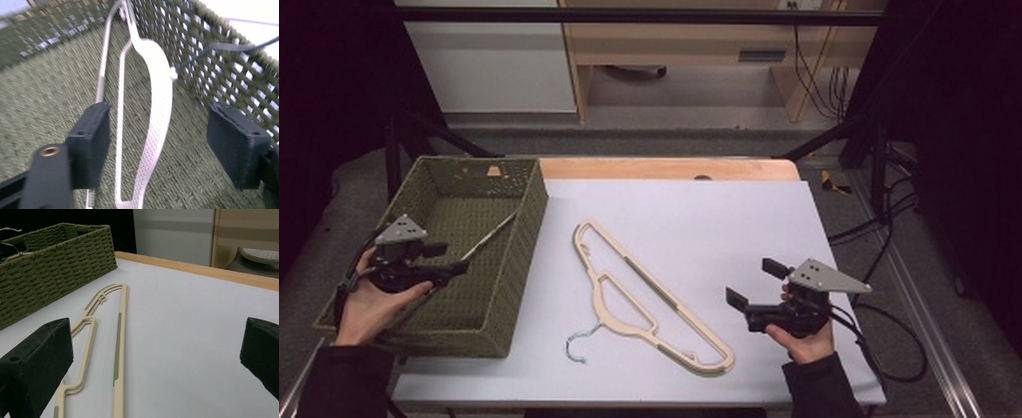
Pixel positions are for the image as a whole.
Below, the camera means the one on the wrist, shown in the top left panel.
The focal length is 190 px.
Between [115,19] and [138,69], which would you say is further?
[115,19]

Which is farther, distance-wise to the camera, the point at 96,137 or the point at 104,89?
the point at 104,89

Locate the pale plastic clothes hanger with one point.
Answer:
[159, 108]

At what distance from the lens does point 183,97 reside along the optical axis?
243 mm

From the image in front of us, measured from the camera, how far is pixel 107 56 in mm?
284

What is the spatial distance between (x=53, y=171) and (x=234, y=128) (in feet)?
0.23

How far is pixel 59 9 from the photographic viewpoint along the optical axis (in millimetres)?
265

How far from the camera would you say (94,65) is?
27.6cm

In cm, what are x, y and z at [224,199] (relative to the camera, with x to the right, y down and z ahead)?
(8.5, 9.4, 18.7)

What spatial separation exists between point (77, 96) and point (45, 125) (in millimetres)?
55

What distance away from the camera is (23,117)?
243 millimetres

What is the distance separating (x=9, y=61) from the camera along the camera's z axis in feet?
0.92

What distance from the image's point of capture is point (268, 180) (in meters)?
0.07

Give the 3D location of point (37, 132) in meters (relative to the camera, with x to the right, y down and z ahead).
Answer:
(-0.126, 0.035, 0.232)

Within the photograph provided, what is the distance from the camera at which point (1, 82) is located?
0.27m

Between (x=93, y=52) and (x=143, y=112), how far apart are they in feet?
0.42

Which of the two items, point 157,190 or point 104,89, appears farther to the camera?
point 104,89

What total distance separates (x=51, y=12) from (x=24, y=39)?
5.6 centimetres
